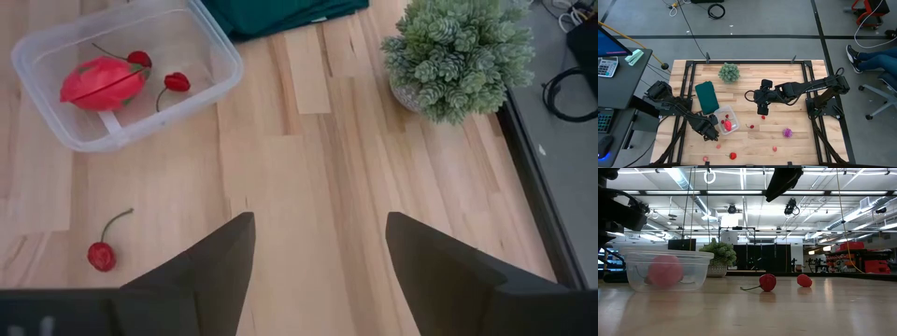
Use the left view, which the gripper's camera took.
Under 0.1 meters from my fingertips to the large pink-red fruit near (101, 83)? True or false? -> False
